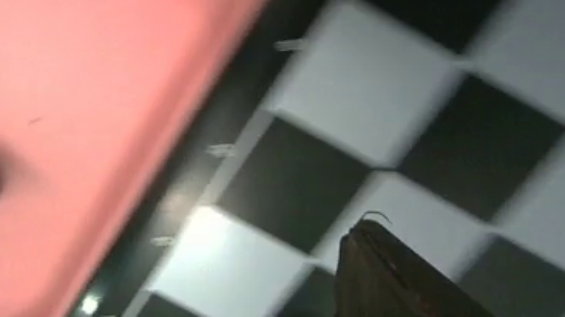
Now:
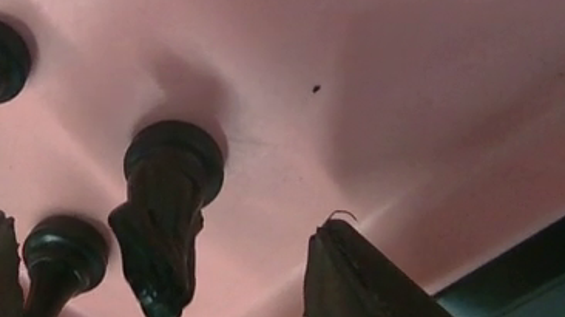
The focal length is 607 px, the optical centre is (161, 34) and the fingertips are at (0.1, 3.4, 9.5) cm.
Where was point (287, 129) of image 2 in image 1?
[26, 148]
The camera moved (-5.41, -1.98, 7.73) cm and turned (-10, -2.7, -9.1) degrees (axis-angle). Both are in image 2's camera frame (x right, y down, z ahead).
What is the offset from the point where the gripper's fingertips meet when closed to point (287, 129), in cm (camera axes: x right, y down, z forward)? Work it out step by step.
In image 1: (26, 148)
Lens distortion: small
With the camera's turn undone = (26, 148) rotated by (10, 2.7, 9.1) degrees = (50, 21)
Disparity in x = 50 − 287 = -237 px
Pixels from centre = 50 − 161 = -111 px
Depth = (focal length × move right − pixels from centre × move ahead) ÷ disparity = (607 × (-5.41) − (-111) × 7.73) ÷ (-237) = (-3283.87 − (-858.03)) ÷ (-237) = -2425.84 ÷ (-237) = 10.2 cm
Right of the camera = (x − centre x) × depth ÷ focal length = (287 − 161) × 10.2 ÷ 607 = 2.1 cm
Down from the camera = (y − centre y) × depth ÷ focal length = (129 − 34) × 10.2 ÷ 607 = 1.6 cm
Offset = (right, down, depth) − fingertips = (2.1, 1.6, 10.2) − (0.1, 3.4, 9.5) = (2.0, -1.8, 0.7) cm
Between the fingers? maybe
